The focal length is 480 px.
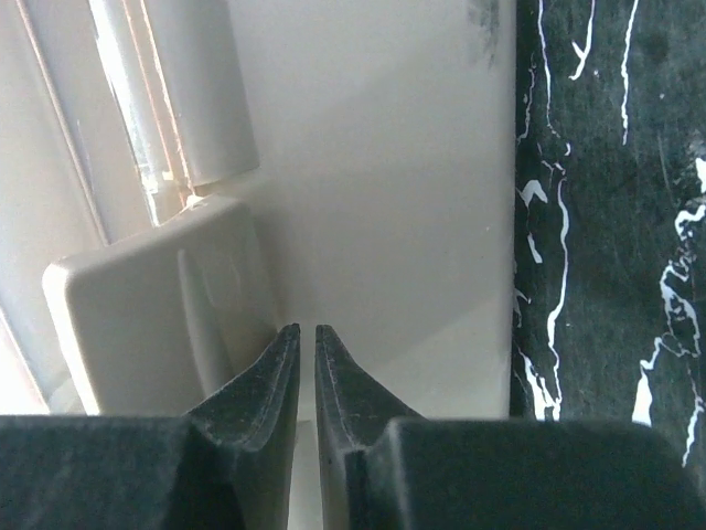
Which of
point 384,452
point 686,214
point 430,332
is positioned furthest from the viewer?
point 430,332

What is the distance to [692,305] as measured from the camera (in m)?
0.113

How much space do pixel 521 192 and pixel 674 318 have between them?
0.233 feet

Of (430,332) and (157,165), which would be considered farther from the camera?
(430,332)

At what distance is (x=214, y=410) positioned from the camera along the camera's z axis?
7.8cm

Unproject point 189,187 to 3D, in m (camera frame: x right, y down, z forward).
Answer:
(-0.046, -0.022, 0.130)

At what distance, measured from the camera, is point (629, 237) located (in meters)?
0.128

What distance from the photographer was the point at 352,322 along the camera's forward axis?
0.169 m

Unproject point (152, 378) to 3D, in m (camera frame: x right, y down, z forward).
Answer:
(-0.051, 0.029, 0.118)

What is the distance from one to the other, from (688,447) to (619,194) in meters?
0.064

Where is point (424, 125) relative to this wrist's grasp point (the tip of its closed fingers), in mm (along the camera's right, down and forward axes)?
(37, -63, 1)

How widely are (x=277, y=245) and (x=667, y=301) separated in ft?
0.341

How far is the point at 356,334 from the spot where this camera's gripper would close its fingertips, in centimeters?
2.9

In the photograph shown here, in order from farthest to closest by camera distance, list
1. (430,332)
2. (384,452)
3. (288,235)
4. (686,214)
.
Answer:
(430,332) > (288,235) > (686,214) > (384,452)

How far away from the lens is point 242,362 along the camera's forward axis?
0.457ft

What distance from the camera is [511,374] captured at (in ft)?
0.705

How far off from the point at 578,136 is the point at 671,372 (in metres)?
0.067

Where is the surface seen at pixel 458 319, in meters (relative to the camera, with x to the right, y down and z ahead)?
(0.039, 0.021, 0.184)

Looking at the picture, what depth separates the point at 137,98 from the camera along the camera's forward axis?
0.121 m

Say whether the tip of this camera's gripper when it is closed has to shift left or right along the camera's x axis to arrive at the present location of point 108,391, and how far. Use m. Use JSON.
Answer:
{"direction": "left", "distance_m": 0.044}

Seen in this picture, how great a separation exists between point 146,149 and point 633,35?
0.403ft

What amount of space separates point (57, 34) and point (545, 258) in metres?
0.173

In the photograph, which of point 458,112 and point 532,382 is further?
point 532,382

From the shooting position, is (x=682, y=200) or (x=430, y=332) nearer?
(x=682, y=200)

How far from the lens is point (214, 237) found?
0.415 feet

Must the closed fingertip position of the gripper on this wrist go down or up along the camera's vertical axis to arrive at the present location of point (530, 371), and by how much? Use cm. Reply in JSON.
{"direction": "down", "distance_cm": 2.2}

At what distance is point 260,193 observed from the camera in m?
0.141
